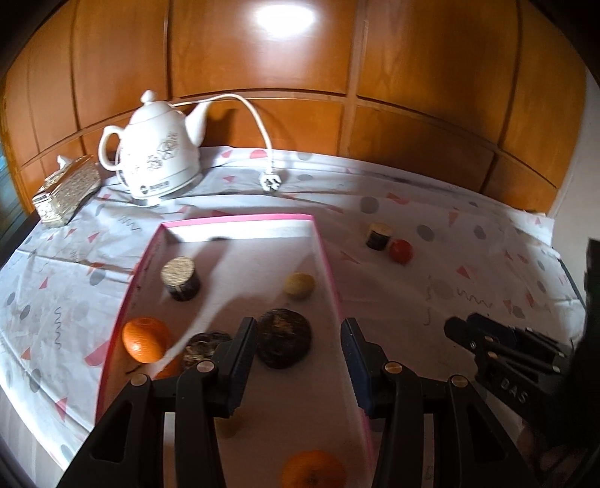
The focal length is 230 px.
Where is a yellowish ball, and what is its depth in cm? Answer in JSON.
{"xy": [299, 285], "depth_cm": 20.3}
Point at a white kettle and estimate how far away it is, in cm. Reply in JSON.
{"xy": [157, 155], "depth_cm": 28.5}
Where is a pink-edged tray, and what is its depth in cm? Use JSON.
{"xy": [300, 407], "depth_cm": 14.4}
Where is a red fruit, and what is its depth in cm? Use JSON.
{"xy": [401, 249], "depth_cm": 26.2}
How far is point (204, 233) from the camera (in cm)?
25.9
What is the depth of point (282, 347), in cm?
15.5
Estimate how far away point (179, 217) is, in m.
0.28
